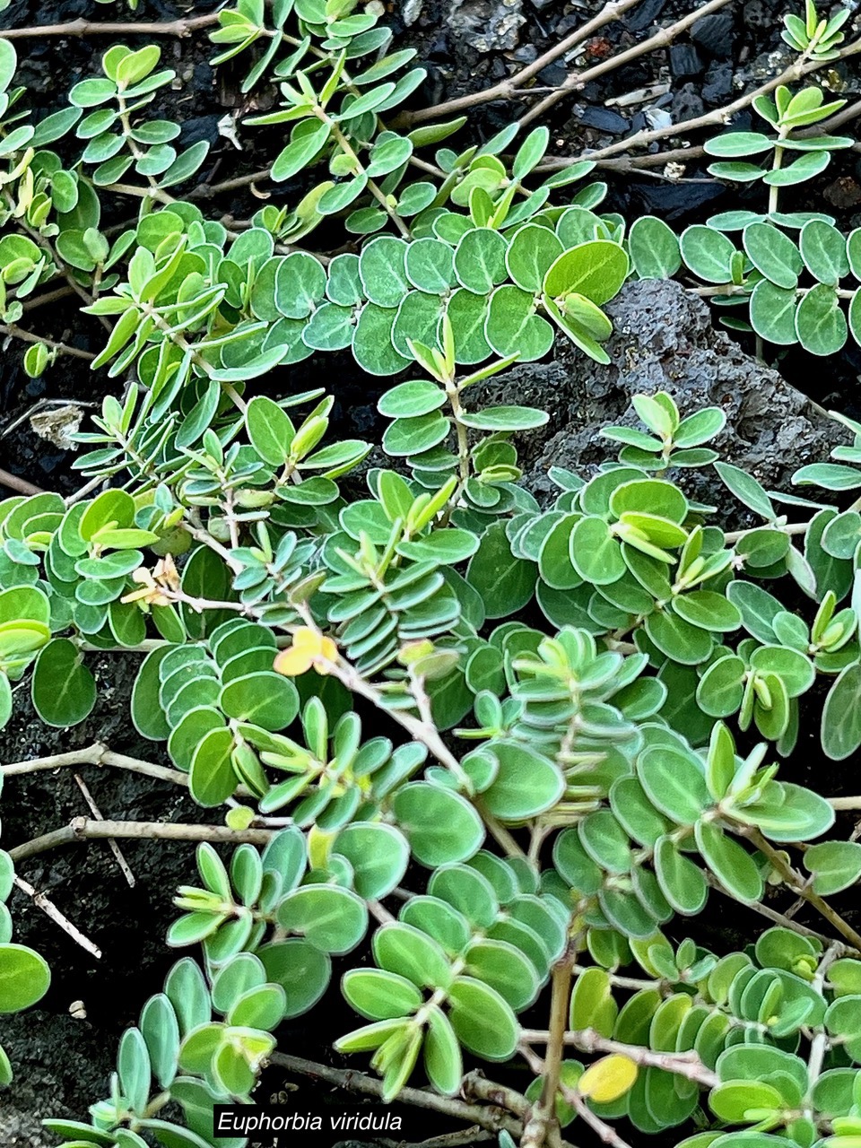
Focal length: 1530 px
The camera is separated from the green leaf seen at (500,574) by 259 millimeters.
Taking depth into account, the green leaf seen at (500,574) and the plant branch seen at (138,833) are 74 millimeters apart.
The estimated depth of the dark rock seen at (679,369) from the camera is 280 millimeters.
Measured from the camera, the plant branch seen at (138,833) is 252 millimeters away.
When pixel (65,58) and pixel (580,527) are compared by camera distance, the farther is pixel (65,58).
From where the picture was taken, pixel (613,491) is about 246 millimeters away.
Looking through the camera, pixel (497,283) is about 277 millimeters away.
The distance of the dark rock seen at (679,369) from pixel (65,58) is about 180 millimeters.
